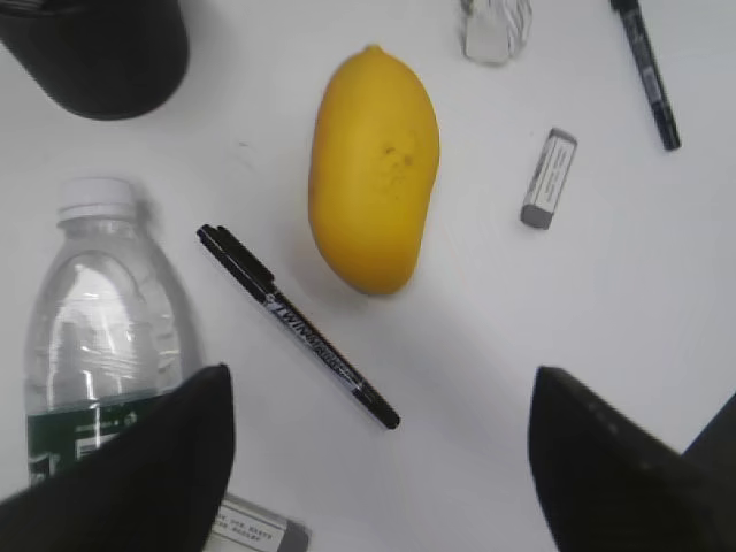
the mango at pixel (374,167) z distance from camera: 24.8 centimetres
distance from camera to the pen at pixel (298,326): 27.8 centimetres
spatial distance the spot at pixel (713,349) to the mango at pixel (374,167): 22.9 centimetres
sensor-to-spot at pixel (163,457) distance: 8.6 centimetres
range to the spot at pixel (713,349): 32.6 centimetres
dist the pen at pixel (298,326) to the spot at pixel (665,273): 21.3 centimetres
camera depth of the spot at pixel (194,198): 28.8 centimetres
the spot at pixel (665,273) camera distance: 32.8 centimetres
